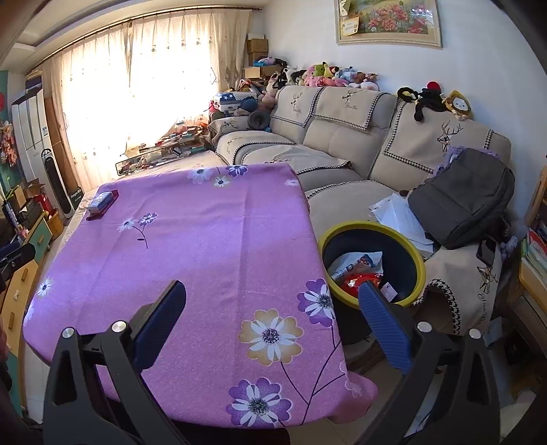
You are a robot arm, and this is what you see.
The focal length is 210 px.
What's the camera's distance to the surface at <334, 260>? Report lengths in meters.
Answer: 0.478 meters
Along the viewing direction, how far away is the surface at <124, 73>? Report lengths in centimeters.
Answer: 163.6 centimeters
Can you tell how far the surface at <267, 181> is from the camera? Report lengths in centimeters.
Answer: 52.3 centimeters
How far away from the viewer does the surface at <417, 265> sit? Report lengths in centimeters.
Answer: 34.9 centimeters
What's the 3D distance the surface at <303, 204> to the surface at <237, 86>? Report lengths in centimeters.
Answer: 281.3 centimeters
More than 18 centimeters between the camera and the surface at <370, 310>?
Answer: no
